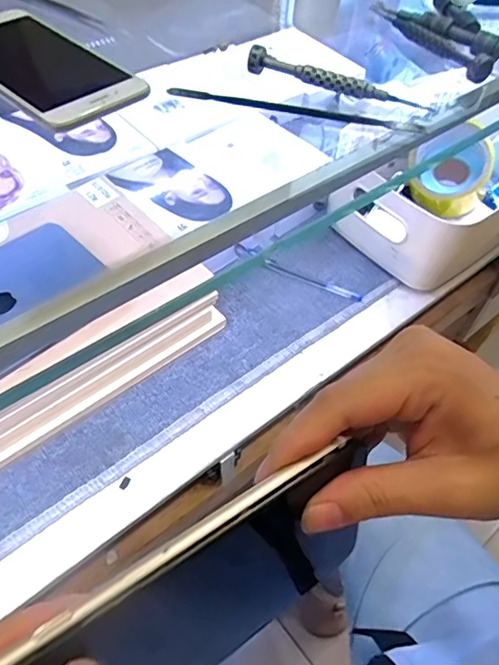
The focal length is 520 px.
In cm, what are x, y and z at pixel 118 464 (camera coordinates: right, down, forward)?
(-11.9, 12.0, 47.8)

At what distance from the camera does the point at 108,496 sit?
465 millimetres

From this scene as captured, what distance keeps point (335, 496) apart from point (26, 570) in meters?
0.340

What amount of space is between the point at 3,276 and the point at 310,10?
1.155 ft

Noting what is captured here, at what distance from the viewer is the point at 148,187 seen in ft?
2.055

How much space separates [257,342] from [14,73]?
509 millimetres

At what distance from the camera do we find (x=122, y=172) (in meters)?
0.650

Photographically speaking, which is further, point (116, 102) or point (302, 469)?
point (116, 102)

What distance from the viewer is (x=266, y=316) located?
1.944 feet

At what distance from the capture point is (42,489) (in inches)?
18.20

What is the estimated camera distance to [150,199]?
0.612 m

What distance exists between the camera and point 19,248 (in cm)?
51.5

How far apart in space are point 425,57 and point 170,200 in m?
0.321

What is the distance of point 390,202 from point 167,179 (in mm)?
273

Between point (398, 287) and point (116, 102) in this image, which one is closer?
point (116, 102)

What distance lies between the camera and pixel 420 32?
402mm

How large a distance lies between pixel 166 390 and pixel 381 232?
303 mm

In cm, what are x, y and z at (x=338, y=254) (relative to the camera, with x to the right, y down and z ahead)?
(11.2, -9.8, 66.0)

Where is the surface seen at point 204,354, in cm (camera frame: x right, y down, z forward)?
(-4.8, 2.4, 55.6)

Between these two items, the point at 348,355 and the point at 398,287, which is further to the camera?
the point at 398,287

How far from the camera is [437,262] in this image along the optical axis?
0.590 metres

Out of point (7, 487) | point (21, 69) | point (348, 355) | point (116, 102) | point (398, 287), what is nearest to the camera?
point (116, 102)

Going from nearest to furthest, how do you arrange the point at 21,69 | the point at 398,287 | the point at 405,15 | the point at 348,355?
the point at 405,15
the point at 348,355
the point at 398,287
the point at 21,69
